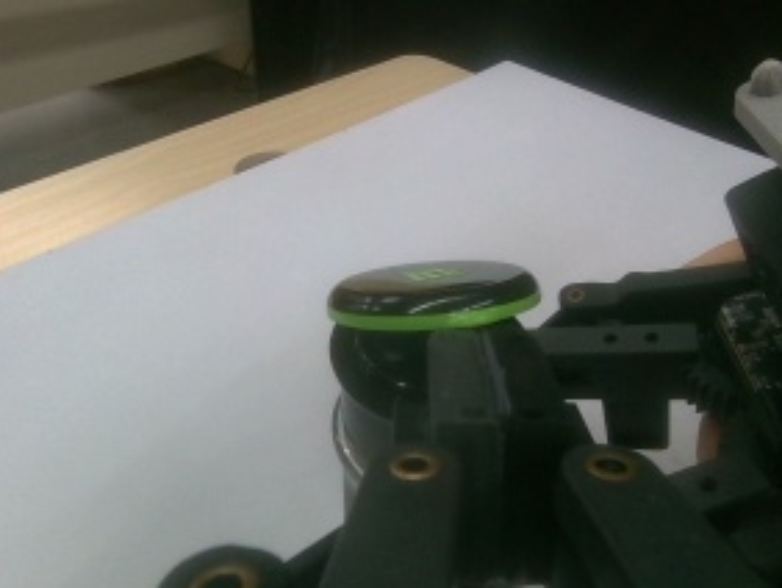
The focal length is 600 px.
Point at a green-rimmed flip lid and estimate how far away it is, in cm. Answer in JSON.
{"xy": [445, 295], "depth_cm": 11.4}
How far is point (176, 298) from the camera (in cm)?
27.8
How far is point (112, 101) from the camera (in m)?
1.793
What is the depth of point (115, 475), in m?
0.211
